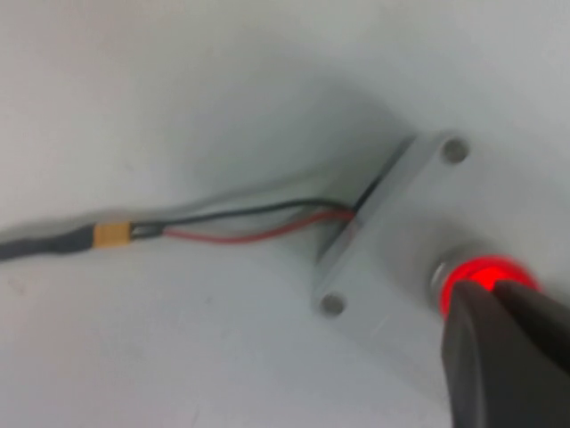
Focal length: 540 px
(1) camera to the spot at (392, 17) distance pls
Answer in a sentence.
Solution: Along the camera's viewing axis, the spot at (392, 17) is 21.3 cm out.
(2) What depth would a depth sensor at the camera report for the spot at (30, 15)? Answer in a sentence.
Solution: The depth of the spot at (30, 15) is 23.0 cm.
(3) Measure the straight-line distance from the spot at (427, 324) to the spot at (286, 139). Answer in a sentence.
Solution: A straight line from the spot at (427, 324) to the spot at (286, 139) would be 9.9 cm long.
